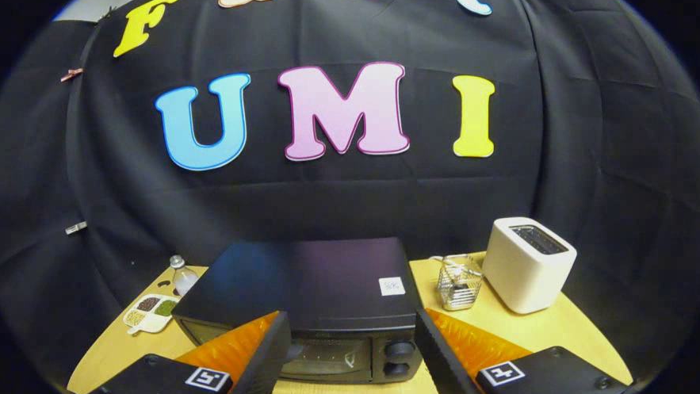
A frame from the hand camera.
What distance is there between the spot at pixel <533, 109> and the black toaster oven at <308, 290>, in inches? Tell me briefly.
Roughly 39.7 in.
Is the camera more than 21 in away from the white slot toaster? Write 1 for yes and 0 for no.
0
Depth estimate for the spot at pixel <457, 284>, please. Give it in inches. Tell me briefly.
Roughly 18.8 in.
what is distance of the small bottle to the camera
Give it in inches. Tell me briefly.
It's roughly 16.1 in from the lens.
